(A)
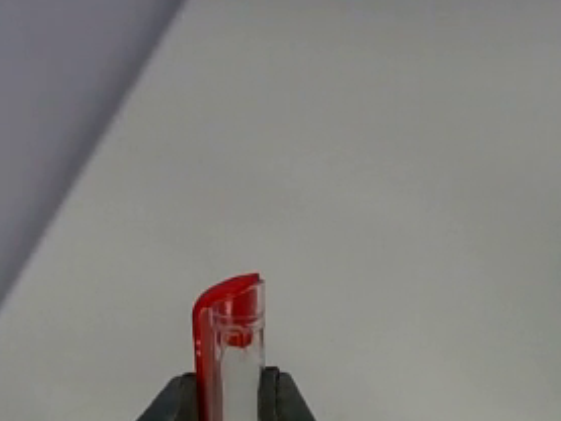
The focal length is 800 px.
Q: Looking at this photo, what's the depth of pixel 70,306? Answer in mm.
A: 605 millimetres
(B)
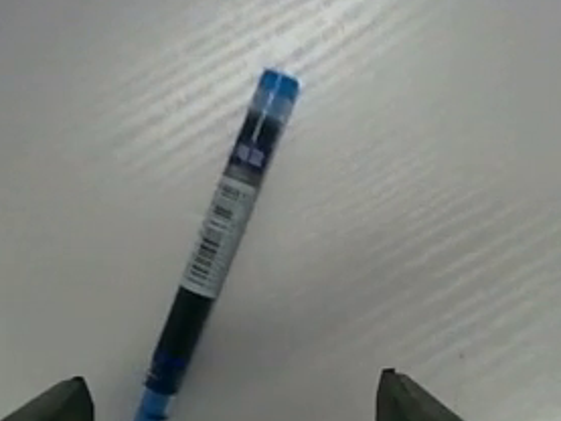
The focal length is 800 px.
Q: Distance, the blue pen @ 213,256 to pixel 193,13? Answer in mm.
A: 61 millimetres
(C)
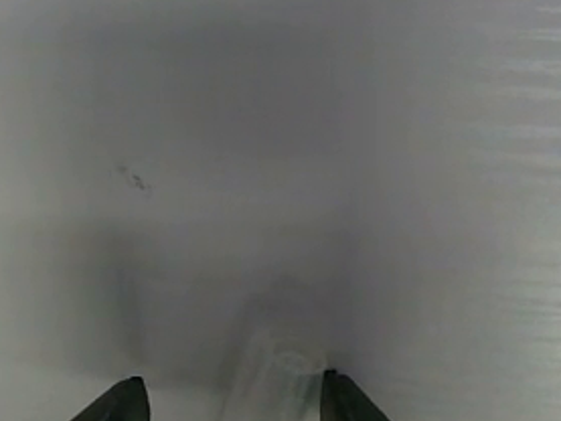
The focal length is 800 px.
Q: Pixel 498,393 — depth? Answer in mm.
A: 144 millimetres
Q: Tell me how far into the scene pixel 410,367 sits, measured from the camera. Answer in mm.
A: 145 millimetres
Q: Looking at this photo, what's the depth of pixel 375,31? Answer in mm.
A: 127 millimetres
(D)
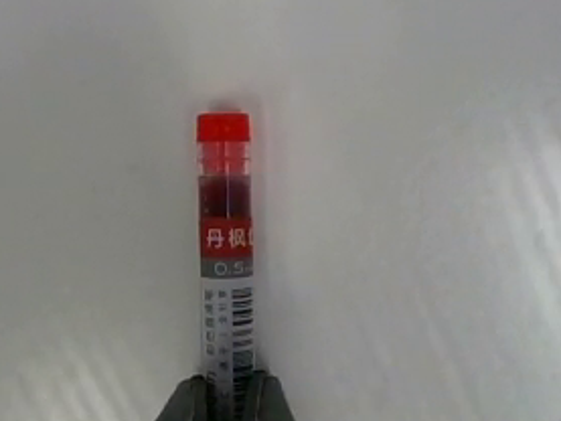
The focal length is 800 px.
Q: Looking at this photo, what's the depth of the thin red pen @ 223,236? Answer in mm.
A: 141 millimetres
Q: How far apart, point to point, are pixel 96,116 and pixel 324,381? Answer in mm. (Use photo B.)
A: 90 millimetres
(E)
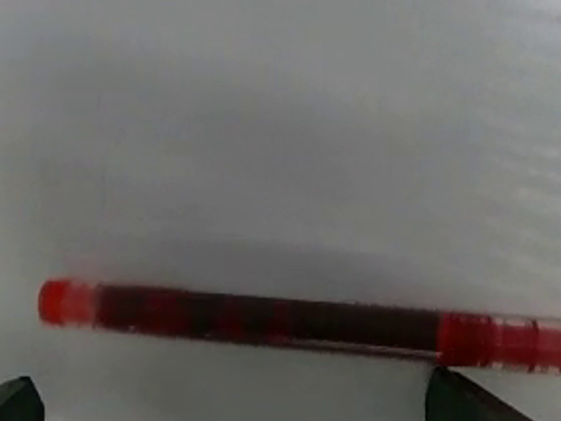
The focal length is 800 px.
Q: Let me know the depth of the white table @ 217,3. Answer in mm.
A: 151 millimetres
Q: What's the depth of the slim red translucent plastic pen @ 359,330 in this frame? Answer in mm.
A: 148 millimetres
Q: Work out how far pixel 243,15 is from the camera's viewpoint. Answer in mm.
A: 151 millimetres
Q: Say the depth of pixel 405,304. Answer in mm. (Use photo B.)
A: 207 millimetres
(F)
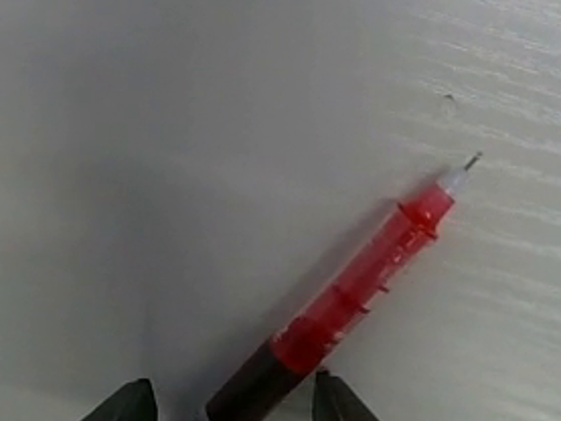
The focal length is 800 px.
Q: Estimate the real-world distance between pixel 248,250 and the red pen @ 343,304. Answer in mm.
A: 20 millimetres
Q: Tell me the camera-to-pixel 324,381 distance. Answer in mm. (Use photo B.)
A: 208 millimetres
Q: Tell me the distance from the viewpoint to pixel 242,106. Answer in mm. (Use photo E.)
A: 153 millimetres
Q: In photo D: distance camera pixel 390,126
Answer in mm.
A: 141 millimetres
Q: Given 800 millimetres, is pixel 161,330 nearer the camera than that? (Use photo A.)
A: yes
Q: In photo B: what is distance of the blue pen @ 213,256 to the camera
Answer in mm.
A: 202 millimetres
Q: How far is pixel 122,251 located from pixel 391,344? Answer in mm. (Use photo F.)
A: 53 millimetres
